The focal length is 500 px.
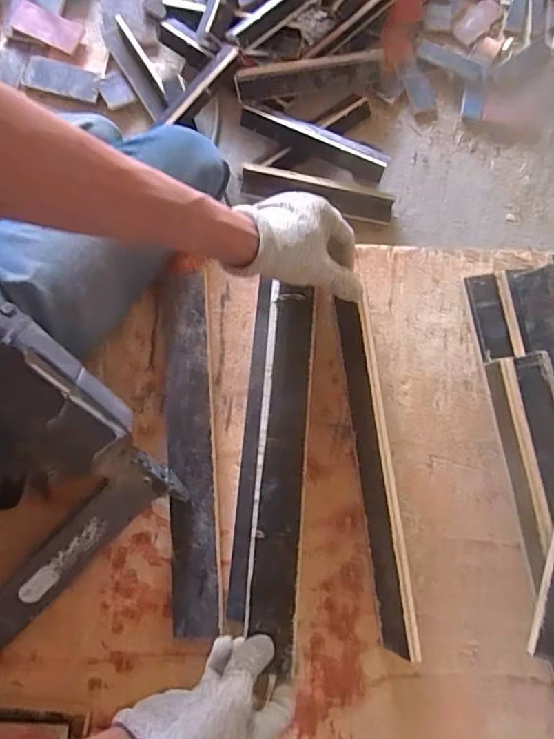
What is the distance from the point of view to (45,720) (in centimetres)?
50.9

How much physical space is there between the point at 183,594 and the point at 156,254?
0.35 metres

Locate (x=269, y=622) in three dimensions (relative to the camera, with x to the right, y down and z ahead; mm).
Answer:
(-6, 224, 460)

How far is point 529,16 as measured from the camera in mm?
1309

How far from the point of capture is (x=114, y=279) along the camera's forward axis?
51.8cm

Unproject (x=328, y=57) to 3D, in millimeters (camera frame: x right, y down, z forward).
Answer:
(136, -829, 1270)

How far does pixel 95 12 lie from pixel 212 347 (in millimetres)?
1332

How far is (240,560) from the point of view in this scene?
1.695 ft

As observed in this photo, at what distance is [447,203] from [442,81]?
0.35m

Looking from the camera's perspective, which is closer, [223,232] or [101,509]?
[223,232]

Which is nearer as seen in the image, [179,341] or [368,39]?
[179,341]

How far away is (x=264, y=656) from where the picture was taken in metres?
0.44

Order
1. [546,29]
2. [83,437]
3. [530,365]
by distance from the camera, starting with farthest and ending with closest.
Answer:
[546,29] > [530,365] > [83,437]

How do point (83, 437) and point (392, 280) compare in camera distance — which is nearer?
point (83, 437)

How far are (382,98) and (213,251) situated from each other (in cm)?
112.3

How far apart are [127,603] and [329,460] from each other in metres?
0.25

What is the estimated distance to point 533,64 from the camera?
128.3cm

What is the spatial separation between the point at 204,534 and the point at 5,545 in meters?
0.21

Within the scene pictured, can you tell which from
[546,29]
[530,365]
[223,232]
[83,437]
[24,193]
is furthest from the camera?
[546,29]

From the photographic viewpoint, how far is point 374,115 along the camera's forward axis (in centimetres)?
128.6

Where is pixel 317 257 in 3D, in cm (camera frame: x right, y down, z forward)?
(3.7, -10.3, 44.8)

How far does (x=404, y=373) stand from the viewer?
1.809 feet

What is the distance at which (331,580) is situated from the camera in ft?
1.72
